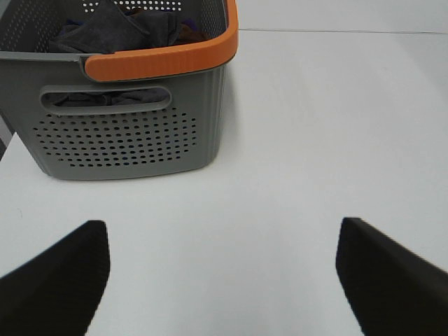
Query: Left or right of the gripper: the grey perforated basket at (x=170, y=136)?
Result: left
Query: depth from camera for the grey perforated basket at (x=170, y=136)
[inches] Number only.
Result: 15.3
